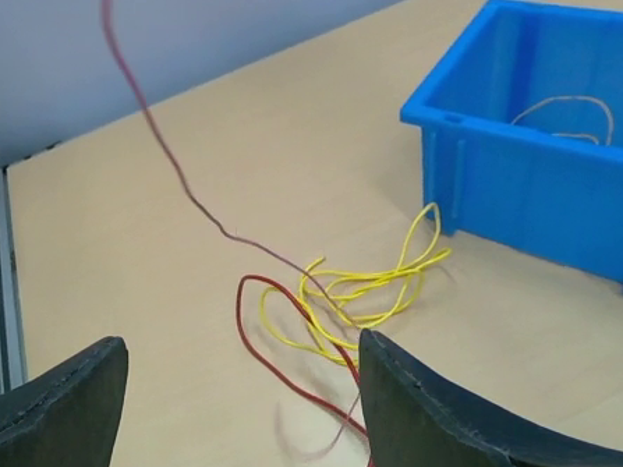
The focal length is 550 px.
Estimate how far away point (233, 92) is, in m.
0.627
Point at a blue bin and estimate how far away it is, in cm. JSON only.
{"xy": [612, 211], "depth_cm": 33.1}
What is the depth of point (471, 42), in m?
0.397
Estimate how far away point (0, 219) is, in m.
0.568
